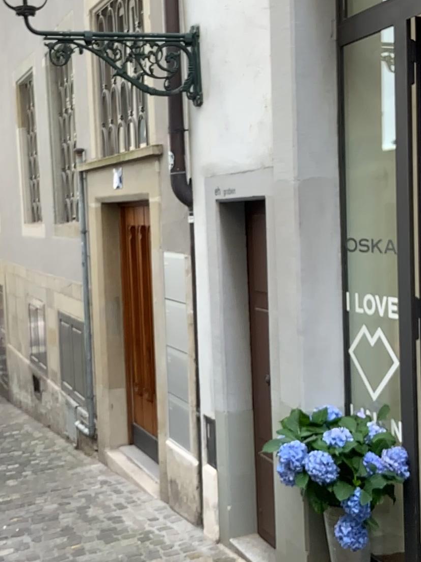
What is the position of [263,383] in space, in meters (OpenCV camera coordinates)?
(0.29, 0.57, 4.60)

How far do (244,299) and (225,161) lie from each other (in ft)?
2.58

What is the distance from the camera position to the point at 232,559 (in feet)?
14.8

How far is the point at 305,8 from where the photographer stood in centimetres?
362

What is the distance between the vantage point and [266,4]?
372 centimetres

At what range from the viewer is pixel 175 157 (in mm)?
4889

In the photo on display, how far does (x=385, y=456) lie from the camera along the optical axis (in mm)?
3445

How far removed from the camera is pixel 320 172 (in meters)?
3.71

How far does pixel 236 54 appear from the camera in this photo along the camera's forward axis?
4135 mm

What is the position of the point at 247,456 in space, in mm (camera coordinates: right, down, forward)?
(211, 990, 4675)

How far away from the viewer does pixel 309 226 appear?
369cm

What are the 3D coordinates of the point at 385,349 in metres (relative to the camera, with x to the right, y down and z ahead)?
(0.80, 0.31, 3.82)

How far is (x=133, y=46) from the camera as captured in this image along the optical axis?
14.8ft
